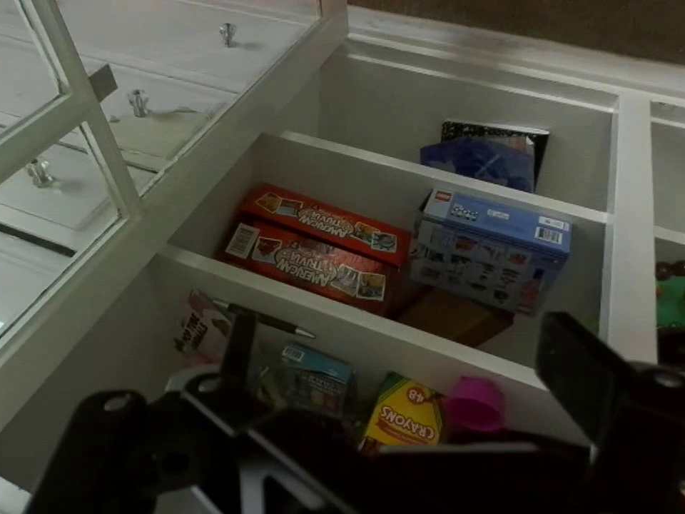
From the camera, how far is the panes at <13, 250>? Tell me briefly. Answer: About 535mm.
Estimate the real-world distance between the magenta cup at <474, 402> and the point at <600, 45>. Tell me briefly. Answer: It comes to 725mm.
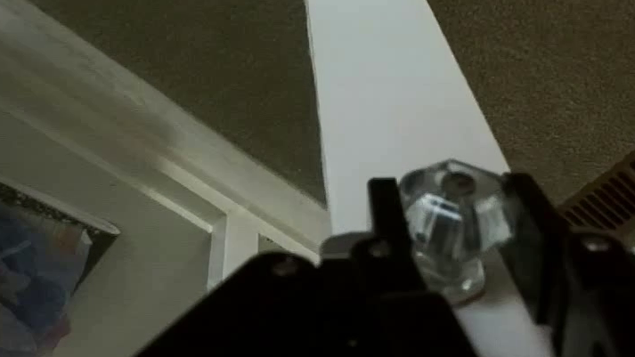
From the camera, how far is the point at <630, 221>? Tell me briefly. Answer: About 919mm.
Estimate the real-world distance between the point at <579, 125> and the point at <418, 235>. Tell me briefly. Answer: It comes to 718mm.
